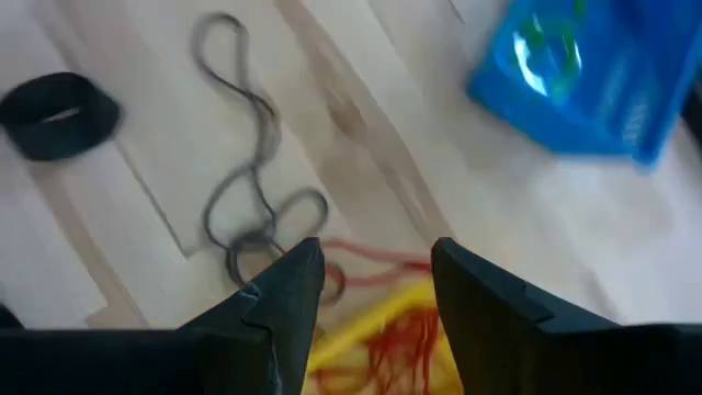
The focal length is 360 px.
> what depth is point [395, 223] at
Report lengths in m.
It's 0.220 m away.
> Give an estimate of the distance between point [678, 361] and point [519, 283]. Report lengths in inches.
That's roughly 1.5 in.
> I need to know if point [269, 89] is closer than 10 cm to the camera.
No
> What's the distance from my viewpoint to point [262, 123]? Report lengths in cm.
It's roughly 21.1 cm from the lens.
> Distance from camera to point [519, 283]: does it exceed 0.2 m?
No
